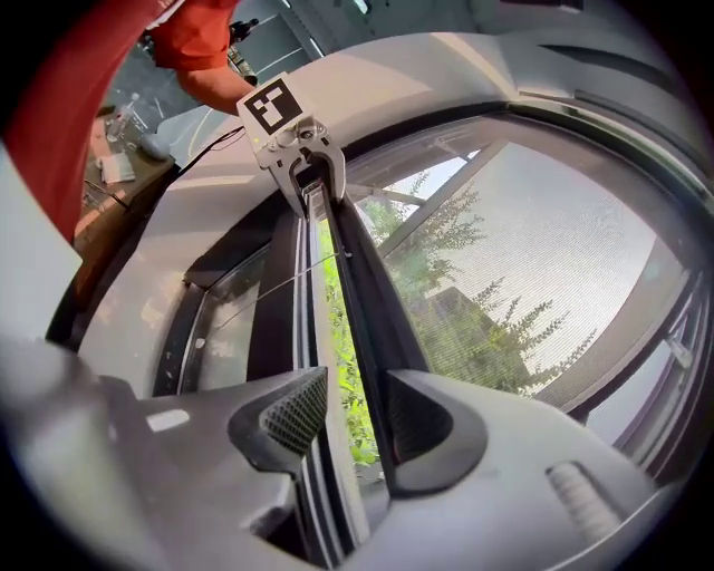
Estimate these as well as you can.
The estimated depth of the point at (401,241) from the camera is 60.3 centimeters.
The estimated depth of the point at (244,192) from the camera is 39.6 centimeters.
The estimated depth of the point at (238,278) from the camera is 61.1 centimeters.
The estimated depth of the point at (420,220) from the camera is 54.9 centimeters.
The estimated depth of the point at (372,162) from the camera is 39.0 centimeters.
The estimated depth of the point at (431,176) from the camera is 47.8 centimeters.
